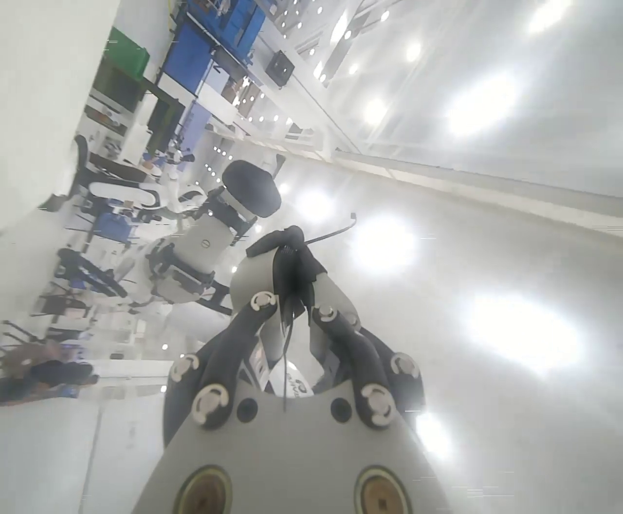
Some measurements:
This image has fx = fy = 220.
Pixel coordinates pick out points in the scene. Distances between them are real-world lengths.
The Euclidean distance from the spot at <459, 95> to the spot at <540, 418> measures 4.15 meters.
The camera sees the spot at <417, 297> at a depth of 3.35 meters.
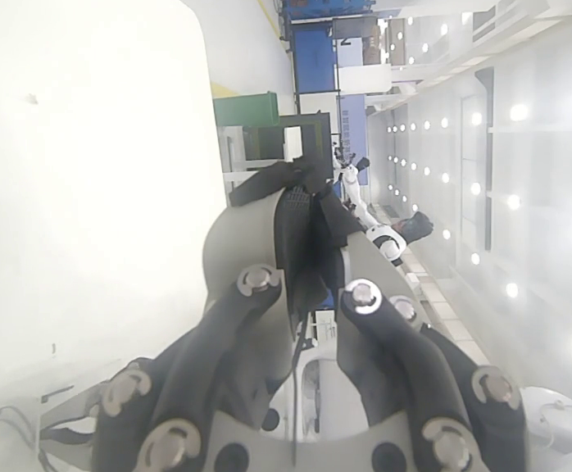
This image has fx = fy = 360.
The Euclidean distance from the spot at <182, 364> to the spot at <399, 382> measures 0.04 meters.
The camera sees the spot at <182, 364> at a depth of 0.08 meters.
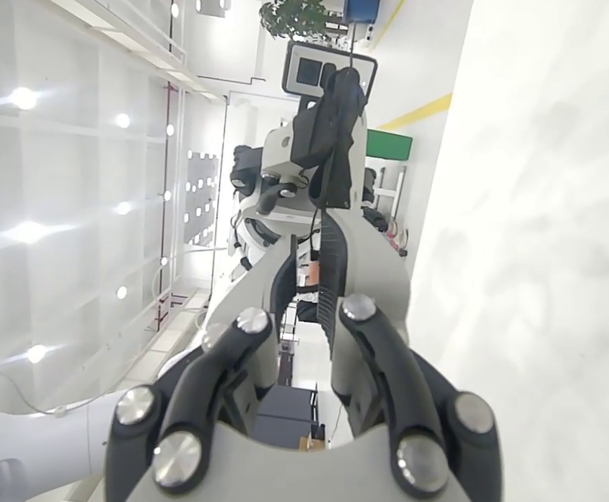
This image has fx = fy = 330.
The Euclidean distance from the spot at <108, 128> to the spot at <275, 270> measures 6.34 meters.
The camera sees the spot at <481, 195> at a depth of 0.35 meters.
